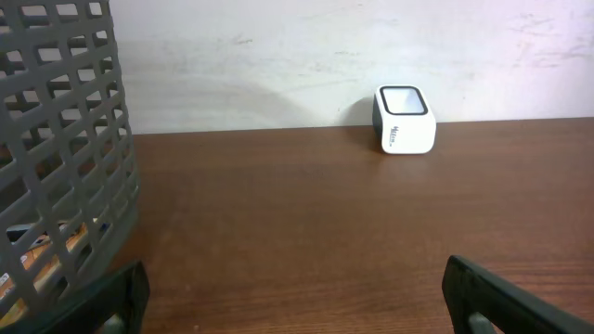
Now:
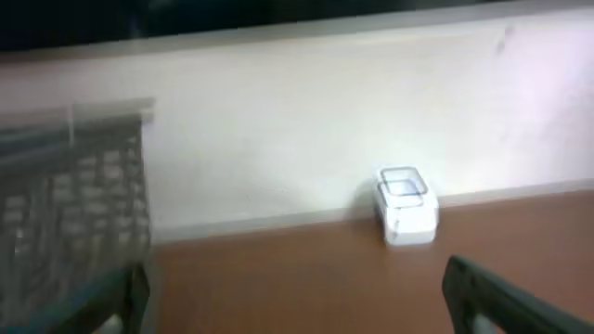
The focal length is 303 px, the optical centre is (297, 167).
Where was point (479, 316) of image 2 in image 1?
on the gripper
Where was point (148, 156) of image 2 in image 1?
[123, 37]
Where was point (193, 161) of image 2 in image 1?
[176, 48]
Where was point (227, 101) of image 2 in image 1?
out of view
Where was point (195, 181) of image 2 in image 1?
[178, 72]
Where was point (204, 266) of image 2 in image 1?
[189, 161]
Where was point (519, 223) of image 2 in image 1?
[517, 142]
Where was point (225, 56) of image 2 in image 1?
out of view
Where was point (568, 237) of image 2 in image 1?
[564, 159]
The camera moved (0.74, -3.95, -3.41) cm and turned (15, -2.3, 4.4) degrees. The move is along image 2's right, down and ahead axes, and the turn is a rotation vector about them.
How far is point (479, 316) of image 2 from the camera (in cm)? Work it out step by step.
Same point in image 1: it moves with the camera, so can't triangulate
Depth ≈ 7.7 cm
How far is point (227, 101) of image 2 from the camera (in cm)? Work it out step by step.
Same point in image 1: out of view, so can't triangulate
Depth ≈ 59.7 cm
